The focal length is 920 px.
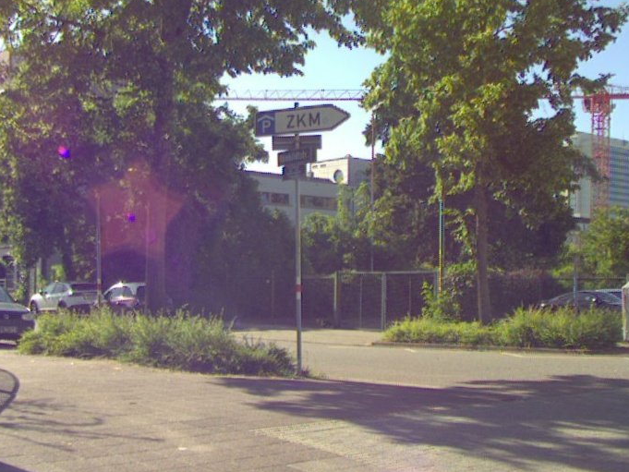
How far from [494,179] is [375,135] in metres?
23.9

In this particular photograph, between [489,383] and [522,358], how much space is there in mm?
4487

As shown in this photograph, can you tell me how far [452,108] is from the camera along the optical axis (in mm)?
20633

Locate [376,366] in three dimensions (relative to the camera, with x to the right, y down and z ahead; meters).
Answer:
(0.94, 1.97, 14.61)

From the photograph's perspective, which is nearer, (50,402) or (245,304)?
(50,402)

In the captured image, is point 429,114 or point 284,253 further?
point 284,253

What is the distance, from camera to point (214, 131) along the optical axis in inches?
1525

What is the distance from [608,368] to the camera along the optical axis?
13.9m

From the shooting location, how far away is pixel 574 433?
27.3ft

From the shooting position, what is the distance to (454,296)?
84.3 feet

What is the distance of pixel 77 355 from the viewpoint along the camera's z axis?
14887 millimetres

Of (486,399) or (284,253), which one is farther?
(284,253)

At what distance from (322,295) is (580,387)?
105 ft

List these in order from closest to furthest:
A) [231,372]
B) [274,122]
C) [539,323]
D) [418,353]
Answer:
[231,372] → [274,122] → [418,353] → [539,323]

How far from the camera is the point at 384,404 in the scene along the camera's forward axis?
31.3 feet

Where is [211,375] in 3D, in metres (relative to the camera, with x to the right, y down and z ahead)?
(-1.38, 1.76, 11.98)

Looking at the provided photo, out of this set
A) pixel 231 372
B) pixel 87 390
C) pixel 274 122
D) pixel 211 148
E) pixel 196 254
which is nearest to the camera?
pixel 87 390

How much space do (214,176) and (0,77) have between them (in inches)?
894

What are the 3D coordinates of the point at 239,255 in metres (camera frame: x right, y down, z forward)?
(-3.39, 0.84, 40.84)

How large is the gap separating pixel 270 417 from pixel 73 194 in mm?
31092

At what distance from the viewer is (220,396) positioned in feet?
32.1

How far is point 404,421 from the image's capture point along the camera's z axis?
851 centimetres

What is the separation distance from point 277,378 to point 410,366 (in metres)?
3.25
